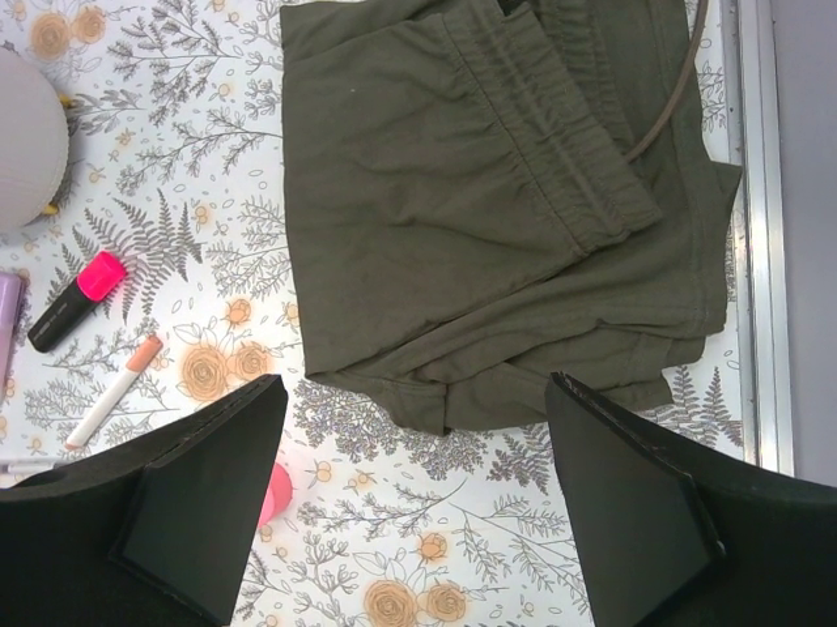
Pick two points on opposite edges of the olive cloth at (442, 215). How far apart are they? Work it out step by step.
Actual size ≈ 27.9 cm
Edge pixels: (287, 218), (730, 212)
Size in the image = √((730 − 287)² + (218 − 212)²) = 443 px
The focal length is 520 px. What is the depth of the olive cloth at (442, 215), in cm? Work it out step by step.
Distance = focal length × actual size ÷ size in the image = 520 × 27.9 ÷ 443 = 32.7 cm
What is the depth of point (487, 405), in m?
0.33
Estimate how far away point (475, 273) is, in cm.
32.2
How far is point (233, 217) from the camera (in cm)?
38.6
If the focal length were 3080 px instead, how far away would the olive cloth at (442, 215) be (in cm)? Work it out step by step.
Distance = focal length × actual size ÷ size in the image = 3080 × 27.9 ÷ 443 = 194.0 cm
